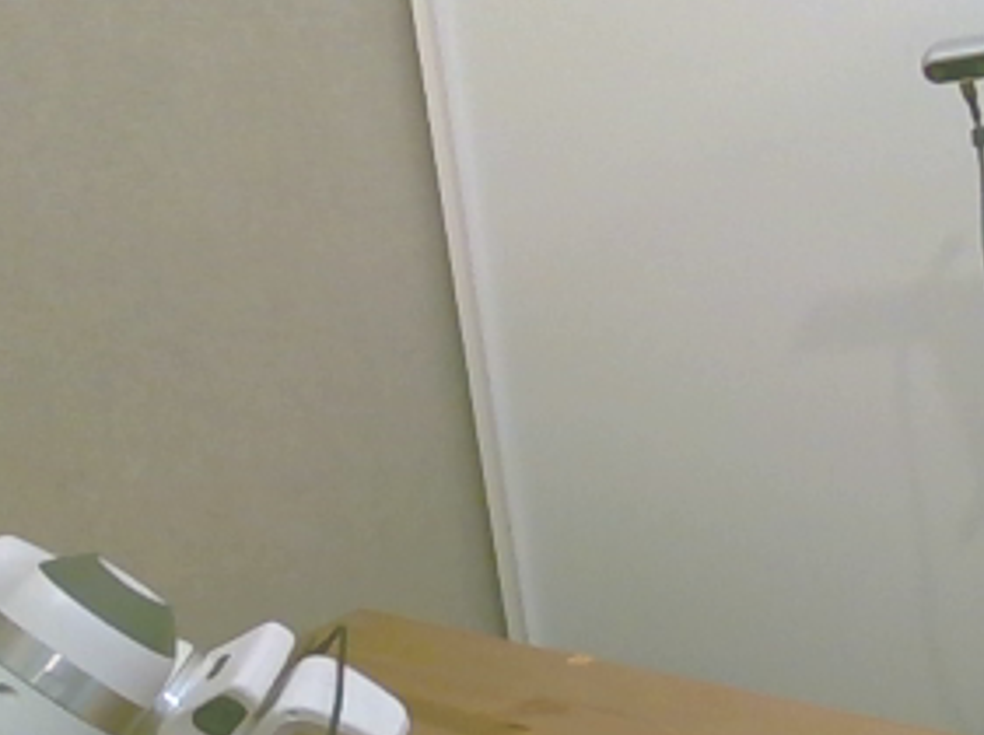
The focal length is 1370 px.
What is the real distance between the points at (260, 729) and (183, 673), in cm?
5.9
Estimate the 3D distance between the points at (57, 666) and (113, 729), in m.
0.047
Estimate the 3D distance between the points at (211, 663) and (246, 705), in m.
0.058
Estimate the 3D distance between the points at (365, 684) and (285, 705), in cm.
5.1
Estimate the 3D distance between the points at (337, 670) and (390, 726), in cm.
4.5
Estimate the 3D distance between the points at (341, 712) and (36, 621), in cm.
17.4
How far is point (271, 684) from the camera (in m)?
0.769
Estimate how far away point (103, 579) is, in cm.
70.1
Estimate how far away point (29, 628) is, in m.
0.680
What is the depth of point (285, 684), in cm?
77.5
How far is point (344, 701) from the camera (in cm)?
77.6
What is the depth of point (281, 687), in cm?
77.2
